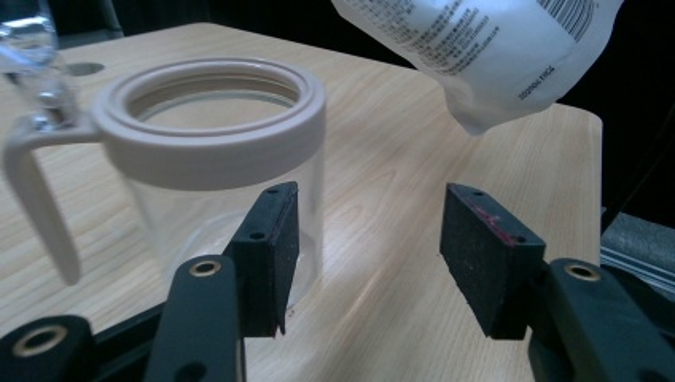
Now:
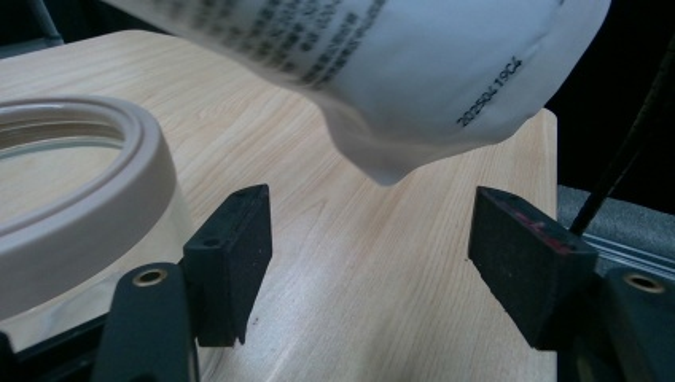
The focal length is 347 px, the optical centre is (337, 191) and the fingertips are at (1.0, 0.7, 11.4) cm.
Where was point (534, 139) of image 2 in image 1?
[579, 138]
